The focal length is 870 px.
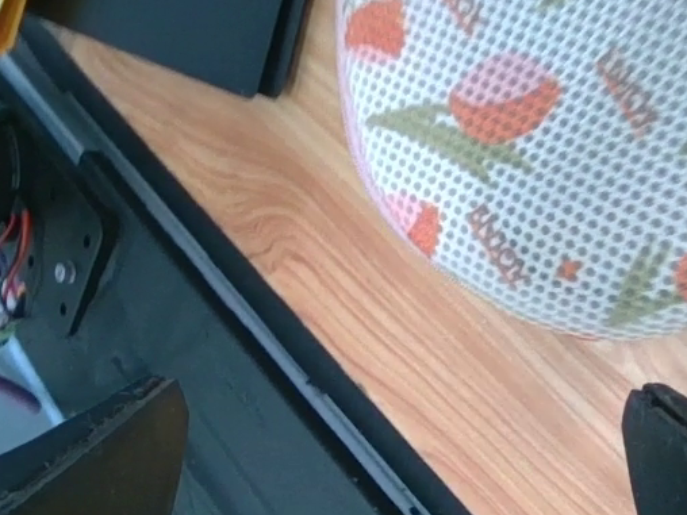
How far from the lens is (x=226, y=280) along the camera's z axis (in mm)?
363

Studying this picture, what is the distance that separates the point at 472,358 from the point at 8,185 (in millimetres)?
283

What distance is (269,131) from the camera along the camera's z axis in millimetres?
343

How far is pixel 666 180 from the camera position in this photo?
0.605 ft

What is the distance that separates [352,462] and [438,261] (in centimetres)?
11.2

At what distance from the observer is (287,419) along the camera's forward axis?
0.333m

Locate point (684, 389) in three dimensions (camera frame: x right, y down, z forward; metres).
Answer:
(0.090, 0.035, 0.223)

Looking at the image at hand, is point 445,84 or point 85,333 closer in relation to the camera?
point 445,84

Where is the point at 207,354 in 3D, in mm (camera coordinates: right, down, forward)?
(-56, 41, 368)

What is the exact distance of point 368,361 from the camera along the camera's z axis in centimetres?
30.6

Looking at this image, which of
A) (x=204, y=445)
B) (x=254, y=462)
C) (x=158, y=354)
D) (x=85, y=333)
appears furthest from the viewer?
(x=85, y=333)

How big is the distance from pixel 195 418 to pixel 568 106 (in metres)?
0.231

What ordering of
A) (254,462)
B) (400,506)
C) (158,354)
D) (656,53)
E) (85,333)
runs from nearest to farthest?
(656,53) → (400,506) → (254,462) → (158,354) → (85,333)

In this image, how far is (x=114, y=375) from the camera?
41.4 cm

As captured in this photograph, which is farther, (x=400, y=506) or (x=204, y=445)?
(x=204, y=445)

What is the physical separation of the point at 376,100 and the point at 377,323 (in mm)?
91

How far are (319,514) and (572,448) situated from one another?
112 mm

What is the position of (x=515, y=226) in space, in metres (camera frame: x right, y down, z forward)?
(0.042, -0.007, 0.209)

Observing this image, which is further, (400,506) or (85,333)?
(85,333)

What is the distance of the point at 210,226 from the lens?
0.371 meters

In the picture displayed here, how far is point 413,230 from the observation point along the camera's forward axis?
0.232 metres

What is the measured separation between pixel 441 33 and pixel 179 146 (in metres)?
0.188

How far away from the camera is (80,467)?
0.352 feet
